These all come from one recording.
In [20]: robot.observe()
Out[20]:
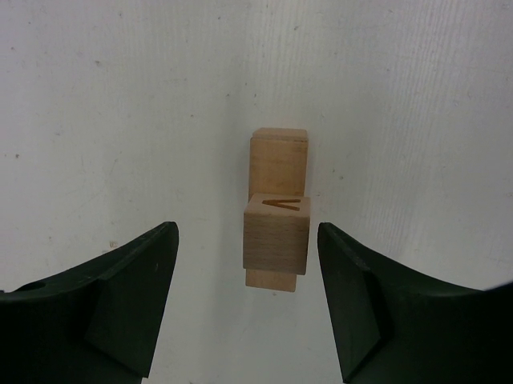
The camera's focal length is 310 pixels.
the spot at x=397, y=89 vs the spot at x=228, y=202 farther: spot at x=228, y=202
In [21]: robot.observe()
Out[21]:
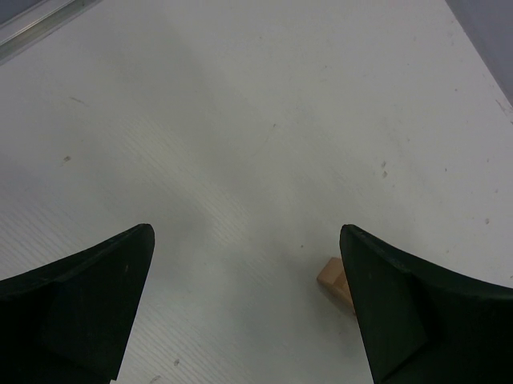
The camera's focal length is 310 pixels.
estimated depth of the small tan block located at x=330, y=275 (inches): 11.9
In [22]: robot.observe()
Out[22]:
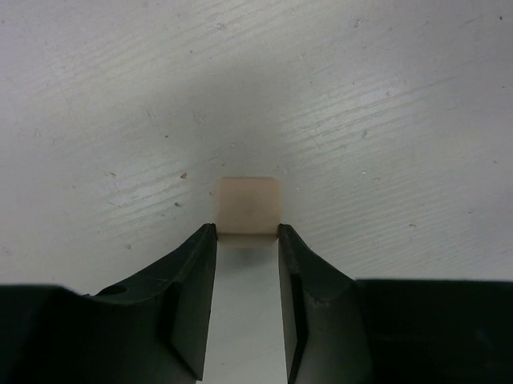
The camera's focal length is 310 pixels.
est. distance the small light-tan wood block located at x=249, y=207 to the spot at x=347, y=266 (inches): 2.7
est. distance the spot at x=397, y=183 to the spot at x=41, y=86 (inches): 6.7
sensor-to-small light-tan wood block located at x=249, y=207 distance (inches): 5.8
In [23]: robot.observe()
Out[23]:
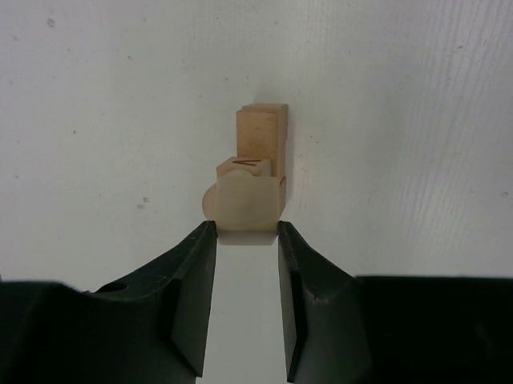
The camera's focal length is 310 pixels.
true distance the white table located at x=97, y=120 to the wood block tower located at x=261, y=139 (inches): 7.0
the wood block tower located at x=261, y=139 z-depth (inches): 8.5
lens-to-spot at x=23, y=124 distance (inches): 12.7
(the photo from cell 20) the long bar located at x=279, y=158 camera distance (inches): 6.3
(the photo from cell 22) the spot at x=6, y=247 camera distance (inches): 6.1
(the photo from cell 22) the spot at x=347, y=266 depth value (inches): 6.8
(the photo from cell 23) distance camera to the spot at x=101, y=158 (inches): 12.1
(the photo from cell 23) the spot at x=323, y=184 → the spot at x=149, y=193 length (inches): 6.7
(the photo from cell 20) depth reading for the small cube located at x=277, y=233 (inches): 5.6
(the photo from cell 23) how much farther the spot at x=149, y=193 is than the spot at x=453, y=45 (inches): 4.0
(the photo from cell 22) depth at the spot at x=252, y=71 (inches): 5.4
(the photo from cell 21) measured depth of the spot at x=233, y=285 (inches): 11.1
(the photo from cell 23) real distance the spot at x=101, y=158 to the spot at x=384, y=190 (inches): 10.5
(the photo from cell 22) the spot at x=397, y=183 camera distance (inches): 6.3
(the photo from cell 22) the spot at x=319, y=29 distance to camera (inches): 5.2
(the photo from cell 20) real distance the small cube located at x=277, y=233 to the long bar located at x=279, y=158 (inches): 1.6
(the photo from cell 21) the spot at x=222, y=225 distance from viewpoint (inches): 11.1
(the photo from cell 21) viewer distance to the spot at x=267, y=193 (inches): 11.7
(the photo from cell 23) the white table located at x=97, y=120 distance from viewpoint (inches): 11.6
